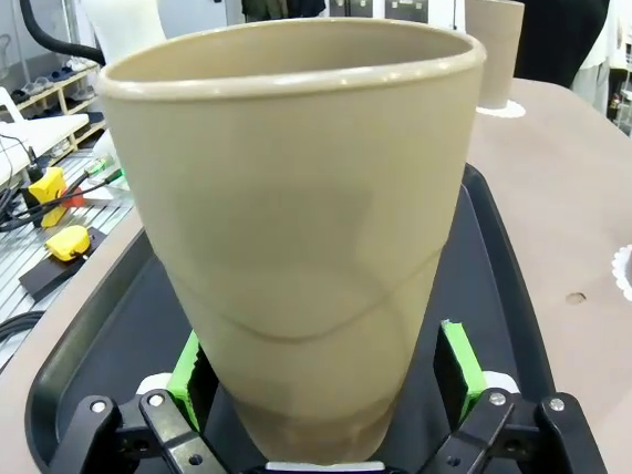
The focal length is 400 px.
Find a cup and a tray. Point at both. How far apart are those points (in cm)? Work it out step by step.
Cup: pixel (291, 152), depth ≈ 5.3 cm
Tray: pixel (130, 335), depth ≈ 21.4 cm
Difference in the image plane ≈ 13.4 cm
Depth difference = 21.4 − 5.3 = 16.1 cm
Total distance = √(difference in the image plane² + depth difference²) = √(13.4² + 16.1²) = 20.9 cm
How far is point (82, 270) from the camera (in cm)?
26.6
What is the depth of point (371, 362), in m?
0.089
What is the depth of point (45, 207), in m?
0.550
